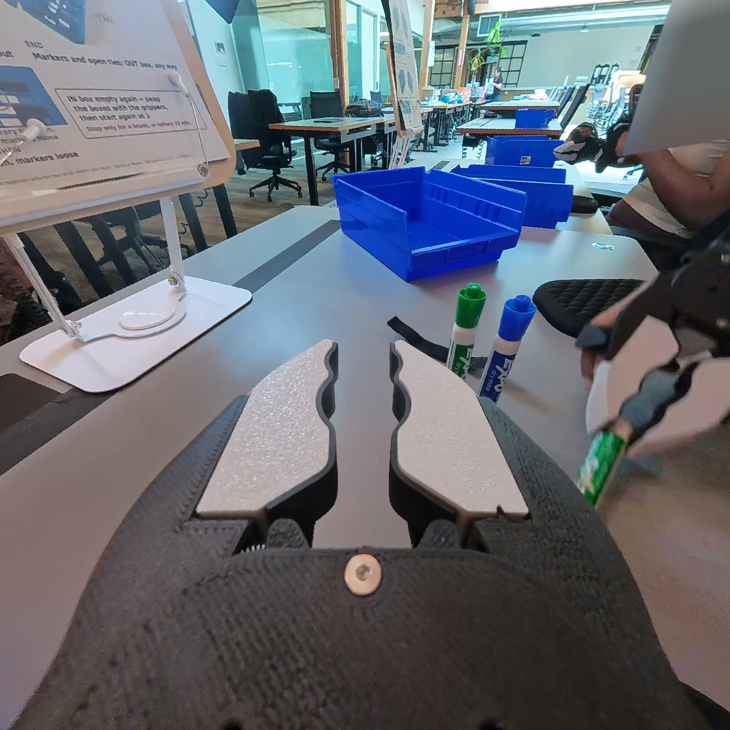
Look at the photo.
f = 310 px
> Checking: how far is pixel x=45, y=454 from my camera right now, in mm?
250 mm from the camera.
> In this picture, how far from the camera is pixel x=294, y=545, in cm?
Close to 5.7 cm.
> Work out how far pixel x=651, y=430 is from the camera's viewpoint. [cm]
Its depth is about 21.1 cm.
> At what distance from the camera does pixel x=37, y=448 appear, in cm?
I'd estimate 25.3 cm.
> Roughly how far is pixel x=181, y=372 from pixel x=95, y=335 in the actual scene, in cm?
I get 13.6 cm.
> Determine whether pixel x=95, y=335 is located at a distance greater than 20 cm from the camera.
Yes.
